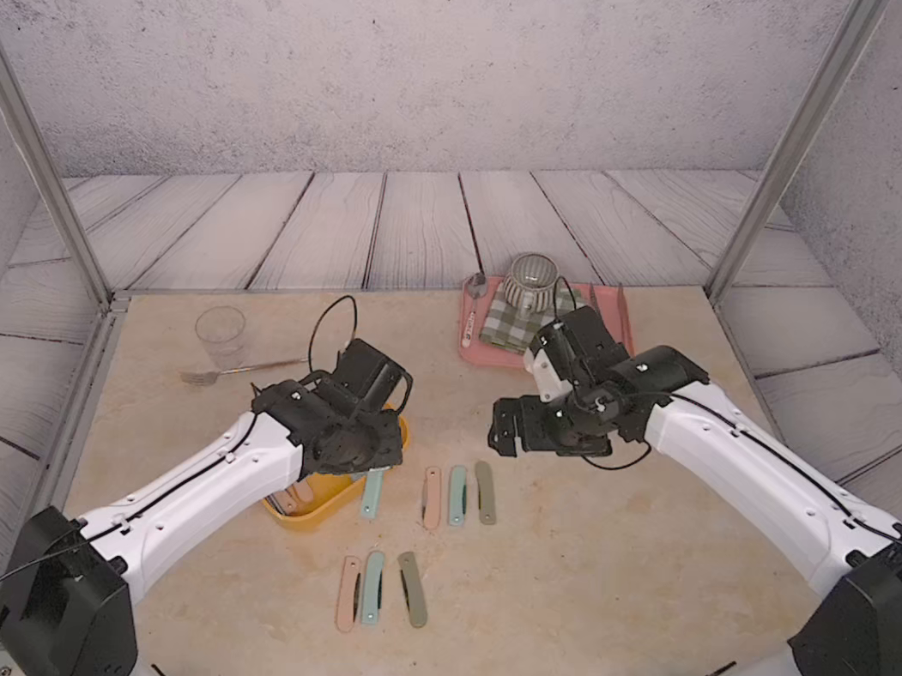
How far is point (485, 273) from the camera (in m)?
1.242
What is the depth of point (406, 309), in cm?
121.6
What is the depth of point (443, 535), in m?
0.925
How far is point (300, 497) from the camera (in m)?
0.952
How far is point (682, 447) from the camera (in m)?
0.543
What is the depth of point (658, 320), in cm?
119.4
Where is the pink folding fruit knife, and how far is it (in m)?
(431, 503), 0.951 m
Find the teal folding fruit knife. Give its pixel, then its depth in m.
(374, 562), 0.890 m
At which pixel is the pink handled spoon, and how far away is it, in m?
(476, 283), 1.231 m
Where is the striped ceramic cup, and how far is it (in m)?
(532, 280), 1.221 m
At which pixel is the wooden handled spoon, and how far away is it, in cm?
(204, 378), 109.9 cm
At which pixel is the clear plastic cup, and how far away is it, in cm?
(222, 328), 112.5 cm
